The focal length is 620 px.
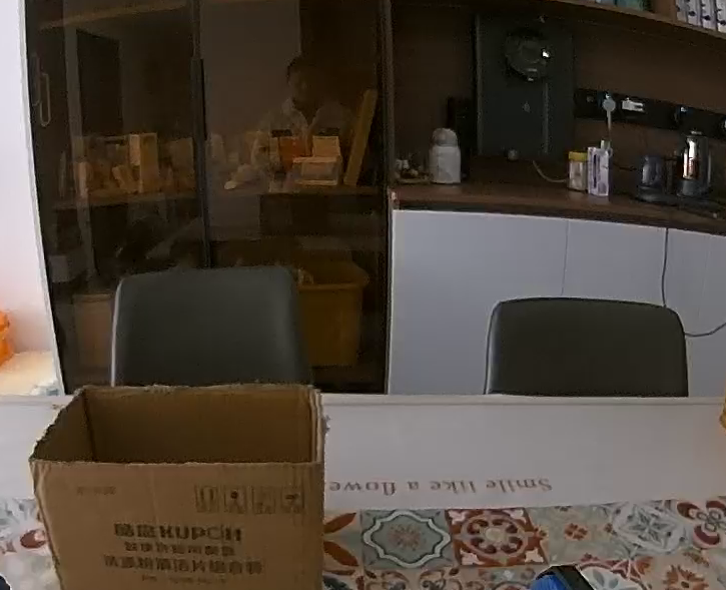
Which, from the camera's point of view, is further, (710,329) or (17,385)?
(17,385)

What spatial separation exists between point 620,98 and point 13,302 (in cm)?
193.7

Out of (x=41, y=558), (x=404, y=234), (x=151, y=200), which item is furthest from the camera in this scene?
(x=151, y=200)

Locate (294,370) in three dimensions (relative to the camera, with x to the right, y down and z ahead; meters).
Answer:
(-0.133, 0.147, 1.197)

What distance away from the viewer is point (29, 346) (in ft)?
5.82

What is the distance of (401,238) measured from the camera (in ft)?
4.28

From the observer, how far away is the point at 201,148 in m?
1.37

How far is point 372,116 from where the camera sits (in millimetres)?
1379

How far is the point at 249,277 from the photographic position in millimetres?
1215

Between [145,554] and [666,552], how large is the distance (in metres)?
0.51

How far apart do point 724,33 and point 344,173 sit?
1155 mm

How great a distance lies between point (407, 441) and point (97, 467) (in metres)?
0.45

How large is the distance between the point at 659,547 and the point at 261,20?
127.6cm

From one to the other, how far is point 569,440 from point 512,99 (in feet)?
3.54

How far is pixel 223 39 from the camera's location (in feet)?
4.30

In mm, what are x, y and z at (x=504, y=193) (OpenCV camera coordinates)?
(326, -237, 1389)

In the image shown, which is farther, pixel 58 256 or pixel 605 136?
pixel 605 136

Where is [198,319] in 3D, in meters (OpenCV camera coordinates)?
(-0.322, 0.044, 1.188)

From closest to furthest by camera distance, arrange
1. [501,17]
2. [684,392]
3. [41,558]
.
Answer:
1. [41,558]
2. [684,392]
3. [501,17]

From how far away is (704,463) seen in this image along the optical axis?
728mm

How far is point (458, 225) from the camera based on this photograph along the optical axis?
1.30 meters

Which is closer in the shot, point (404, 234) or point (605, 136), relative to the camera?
point (404, 234)

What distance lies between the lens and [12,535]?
534 mm
